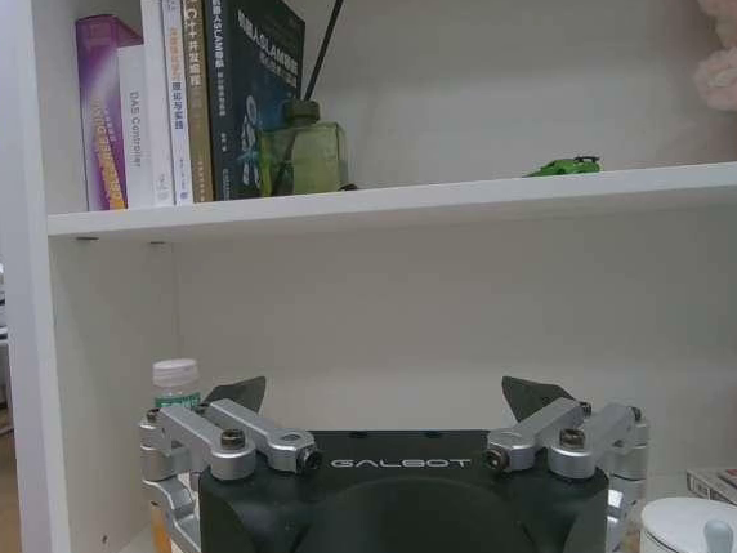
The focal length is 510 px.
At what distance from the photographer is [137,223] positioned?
1.427ft

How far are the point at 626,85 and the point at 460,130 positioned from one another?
20.7cm

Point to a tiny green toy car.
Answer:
(563, 165)

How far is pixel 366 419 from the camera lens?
26.09 inches

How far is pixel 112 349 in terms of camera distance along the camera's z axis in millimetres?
532

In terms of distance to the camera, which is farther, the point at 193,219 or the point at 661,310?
the point at 661,310

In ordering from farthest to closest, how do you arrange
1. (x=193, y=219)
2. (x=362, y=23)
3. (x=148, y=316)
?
(x=362, y=23)
(x=148, y=316)
(x=193, y=219)

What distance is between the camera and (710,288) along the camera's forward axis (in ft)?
2.034

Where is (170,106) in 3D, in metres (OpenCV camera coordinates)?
(-0.192, -0.165, 0.482)

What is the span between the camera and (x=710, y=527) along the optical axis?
293 mm

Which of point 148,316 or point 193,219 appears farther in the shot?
point 148,316

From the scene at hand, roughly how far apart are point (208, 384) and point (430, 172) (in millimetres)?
409

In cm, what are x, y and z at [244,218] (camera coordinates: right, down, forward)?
(-10.6, -4.9, 42.6)

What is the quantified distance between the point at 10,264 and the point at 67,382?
0.335 metres

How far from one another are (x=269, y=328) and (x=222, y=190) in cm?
24.3

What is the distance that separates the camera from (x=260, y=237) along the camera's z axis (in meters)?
0.648

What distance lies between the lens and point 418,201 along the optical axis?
0.412m

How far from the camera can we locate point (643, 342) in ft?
2.064
